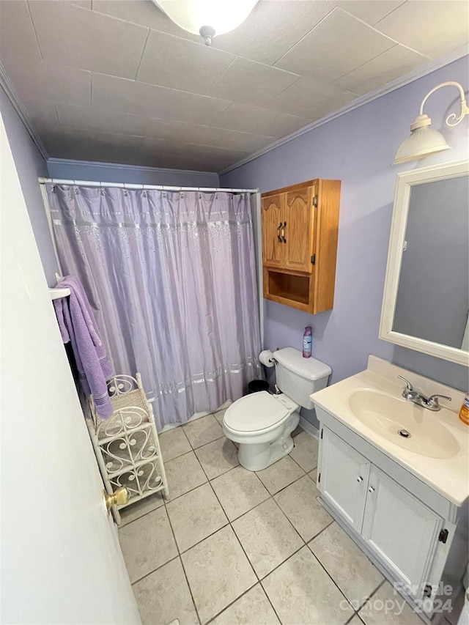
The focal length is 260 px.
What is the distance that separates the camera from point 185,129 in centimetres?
154

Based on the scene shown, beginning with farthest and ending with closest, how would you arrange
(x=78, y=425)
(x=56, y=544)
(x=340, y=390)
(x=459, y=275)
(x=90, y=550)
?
(x=340, y=390)
(x=459, y=275)
(x=78, y=425)
(x=90, y=550)
(x=56, y=544)

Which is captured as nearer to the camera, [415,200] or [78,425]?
[78,425]

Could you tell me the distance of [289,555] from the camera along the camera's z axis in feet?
4.37

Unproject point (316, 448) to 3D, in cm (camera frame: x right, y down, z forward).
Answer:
(63, 105, 196)

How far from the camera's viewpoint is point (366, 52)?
939 mm

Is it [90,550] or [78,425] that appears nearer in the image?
[90,550]

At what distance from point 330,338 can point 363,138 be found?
116cm

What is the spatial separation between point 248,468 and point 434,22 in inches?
91.7

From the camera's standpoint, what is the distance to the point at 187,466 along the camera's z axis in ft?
6.11

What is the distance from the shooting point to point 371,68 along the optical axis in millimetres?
1037

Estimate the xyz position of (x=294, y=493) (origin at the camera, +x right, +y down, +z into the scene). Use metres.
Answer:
(0.38, 1.16, 1.64)

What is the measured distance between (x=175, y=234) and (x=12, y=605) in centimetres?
183

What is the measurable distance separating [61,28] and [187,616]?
2.28 meters

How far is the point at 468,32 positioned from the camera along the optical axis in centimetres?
88

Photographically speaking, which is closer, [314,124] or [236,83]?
[236,83]

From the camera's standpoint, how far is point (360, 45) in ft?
2.97

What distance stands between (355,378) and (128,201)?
1807 millimetres

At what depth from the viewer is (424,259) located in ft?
3.82

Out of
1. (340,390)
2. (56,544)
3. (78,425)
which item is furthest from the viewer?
(340,390)

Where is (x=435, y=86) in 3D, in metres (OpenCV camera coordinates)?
(0.79, -0.89, 1.00)

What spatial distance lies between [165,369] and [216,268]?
916mm

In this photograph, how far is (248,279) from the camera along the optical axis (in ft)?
7.36
